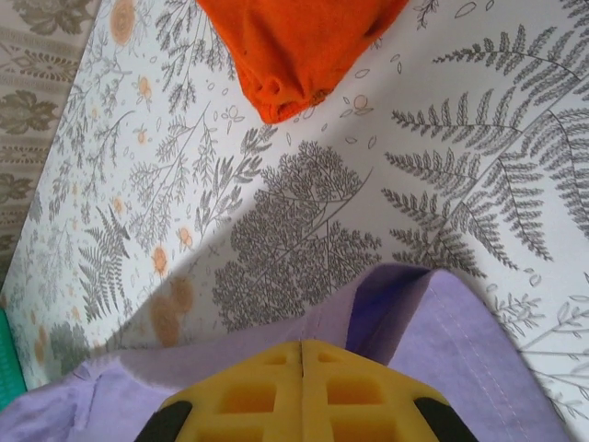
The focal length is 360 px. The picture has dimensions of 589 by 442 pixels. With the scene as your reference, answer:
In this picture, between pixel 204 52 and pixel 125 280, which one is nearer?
pixel 204 52

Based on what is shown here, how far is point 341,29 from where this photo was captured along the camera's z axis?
168mm

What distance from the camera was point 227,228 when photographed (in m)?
0.255

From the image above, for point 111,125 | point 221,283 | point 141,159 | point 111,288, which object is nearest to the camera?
point 221,283

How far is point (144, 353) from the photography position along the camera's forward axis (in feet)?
1.074

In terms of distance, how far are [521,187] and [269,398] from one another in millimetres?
132

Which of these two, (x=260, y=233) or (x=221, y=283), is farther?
(x=221, y=283)

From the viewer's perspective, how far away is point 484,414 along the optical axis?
0.159m

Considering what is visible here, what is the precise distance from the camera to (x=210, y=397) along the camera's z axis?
6.5 cm

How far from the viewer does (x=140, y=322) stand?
34.5cm

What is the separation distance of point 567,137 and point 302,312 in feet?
0.522

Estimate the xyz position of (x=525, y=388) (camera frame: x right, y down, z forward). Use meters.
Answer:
(0.096, 0.070, 0.150)

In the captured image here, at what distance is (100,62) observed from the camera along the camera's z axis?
0.339 metres

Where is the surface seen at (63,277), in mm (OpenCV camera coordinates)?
(-296, 72, 450)

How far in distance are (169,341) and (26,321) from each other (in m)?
0.401

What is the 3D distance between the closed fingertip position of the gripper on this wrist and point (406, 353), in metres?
0.100

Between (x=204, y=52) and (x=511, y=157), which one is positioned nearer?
(x=511, y=157)

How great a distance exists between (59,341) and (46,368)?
85 mm

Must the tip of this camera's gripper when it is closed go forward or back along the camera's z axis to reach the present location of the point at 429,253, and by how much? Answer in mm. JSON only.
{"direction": "forward", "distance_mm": 78}

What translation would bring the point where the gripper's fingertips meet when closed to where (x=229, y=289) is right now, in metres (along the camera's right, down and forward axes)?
(-0.050, 0.014, 0.167)

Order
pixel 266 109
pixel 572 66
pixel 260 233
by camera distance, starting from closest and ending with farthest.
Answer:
1. pixel 572 66
2. pixel 266 109
3. pixel 260 233

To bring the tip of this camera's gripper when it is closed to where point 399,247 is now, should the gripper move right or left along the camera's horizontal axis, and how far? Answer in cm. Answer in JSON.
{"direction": "right", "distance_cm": 5.0}

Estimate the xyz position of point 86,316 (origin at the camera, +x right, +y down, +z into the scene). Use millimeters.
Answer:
(-247, 112, 417)

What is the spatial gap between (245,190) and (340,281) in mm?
89

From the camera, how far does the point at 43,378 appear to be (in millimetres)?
539

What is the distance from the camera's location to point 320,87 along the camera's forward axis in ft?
0.613

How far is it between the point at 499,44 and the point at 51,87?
45.7 centimetres
